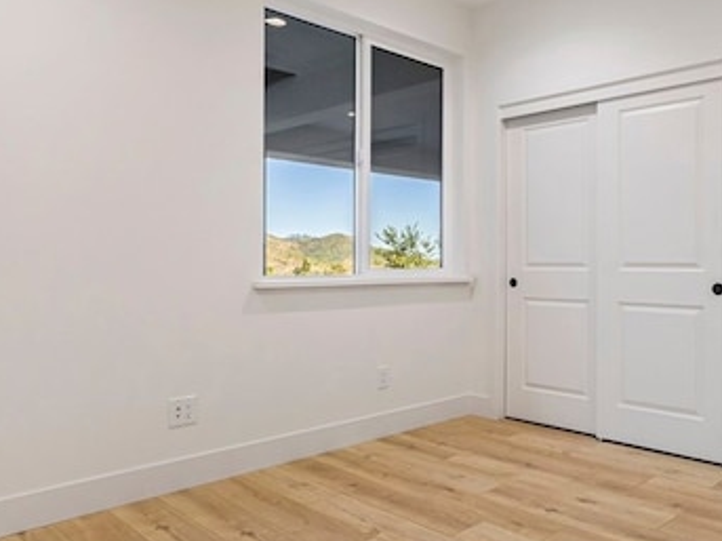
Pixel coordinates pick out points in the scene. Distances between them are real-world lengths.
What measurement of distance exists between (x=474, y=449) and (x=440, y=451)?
0.63 feet

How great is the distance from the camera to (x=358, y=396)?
3722mm

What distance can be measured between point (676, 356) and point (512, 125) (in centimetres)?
181

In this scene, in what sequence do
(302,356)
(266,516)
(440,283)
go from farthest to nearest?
(440,283), (302,356), (266,516)

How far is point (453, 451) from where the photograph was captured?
349 centimetres

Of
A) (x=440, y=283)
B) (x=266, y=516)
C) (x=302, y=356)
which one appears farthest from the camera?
(x=440, y=283)

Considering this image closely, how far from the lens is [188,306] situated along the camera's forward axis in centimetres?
310

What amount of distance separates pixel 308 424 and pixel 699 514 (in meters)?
1.96

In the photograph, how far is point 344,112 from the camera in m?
3.87

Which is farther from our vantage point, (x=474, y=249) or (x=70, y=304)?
(x=474, y=249)

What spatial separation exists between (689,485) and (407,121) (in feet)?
8.85

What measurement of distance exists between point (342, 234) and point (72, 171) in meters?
1.50

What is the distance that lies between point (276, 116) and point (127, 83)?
2.66 ft

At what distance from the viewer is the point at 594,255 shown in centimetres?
366

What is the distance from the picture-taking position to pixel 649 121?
11.0 feet

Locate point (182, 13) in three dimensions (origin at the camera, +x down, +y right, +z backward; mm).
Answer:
(-1165, -786, -3097)

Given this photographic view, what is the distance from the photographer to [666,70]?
128 inches

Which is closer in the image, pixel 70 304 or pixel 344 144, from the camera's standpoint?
pixel 70 304

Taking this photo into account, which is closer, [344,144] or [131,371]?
[131,371]

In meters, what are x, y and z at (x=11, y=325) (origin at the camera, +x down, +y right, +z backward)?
(0.21, -1.29, -2.67)

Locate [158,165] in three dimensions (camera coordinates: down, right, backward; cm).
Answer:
(-46, -86, -302)

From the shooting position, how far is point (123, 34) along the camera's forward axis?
2.93 metres

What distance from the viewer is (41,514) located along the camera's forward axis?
2.71m
